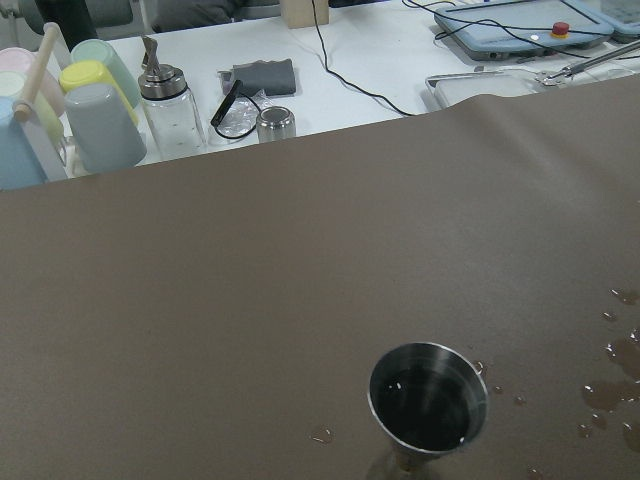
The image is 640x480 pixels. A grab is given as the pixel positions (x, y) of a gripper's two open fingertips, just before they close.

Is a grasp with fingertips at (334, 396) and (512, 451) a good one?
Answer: Yes

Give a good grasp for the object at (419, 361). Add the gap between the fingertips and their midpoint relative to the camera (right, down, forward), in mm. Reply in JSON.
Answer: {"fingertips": [[344, 397], [501, 454]], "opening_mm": 70, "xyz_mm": [43, 80, 203]}

